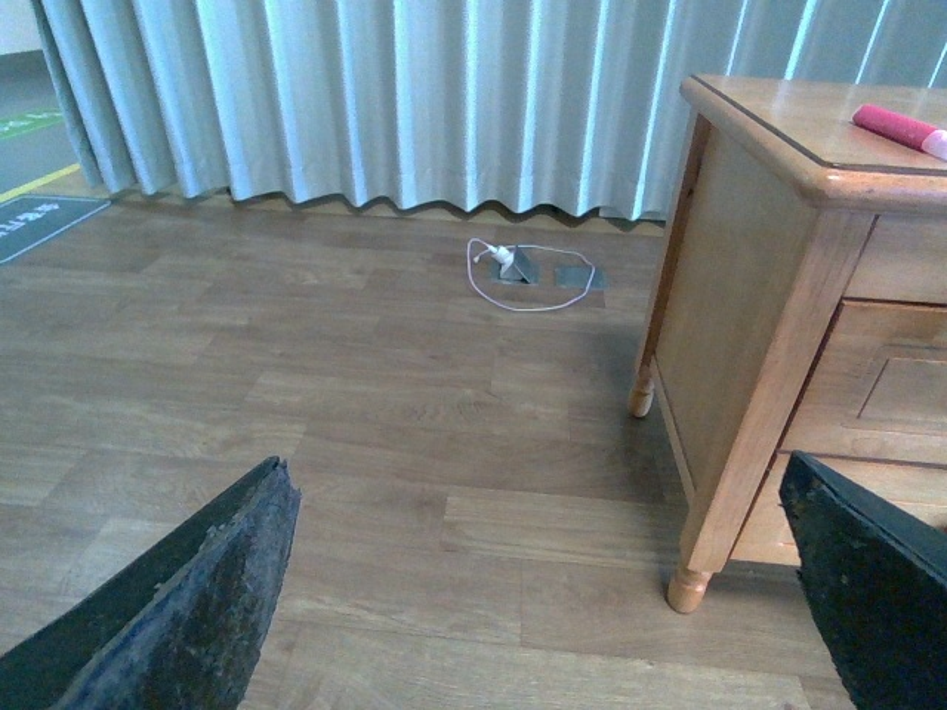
1. How much distance separates the camera from the drawer at (x=903, y=265)? [cm] Roughly is fine.
41 centimetres
2. Is the drawer at (x=903, y=265) to the gripper's left or to its right?
Right
